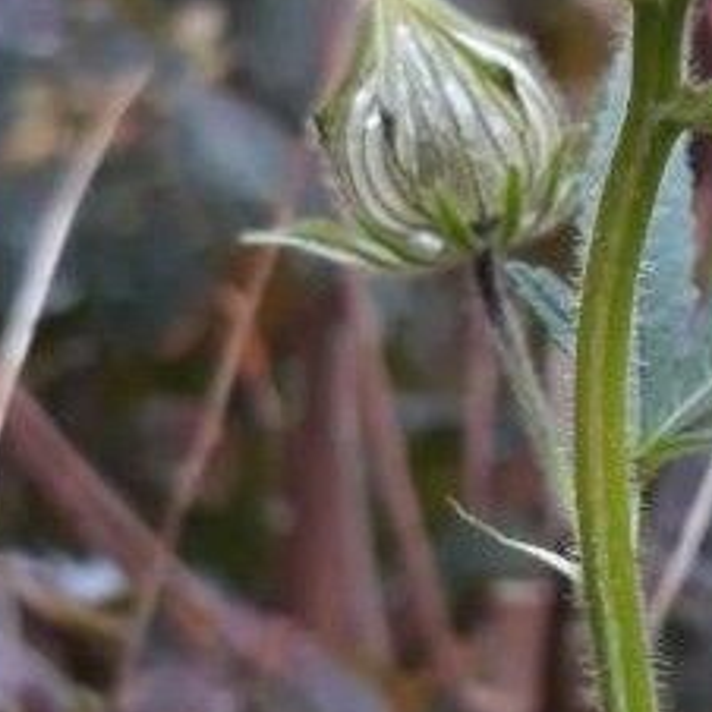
Question: Can you tell how far the green stem seen at (x=524, y=385) is from the camera?
Answer: roughly 33.1 centimeters

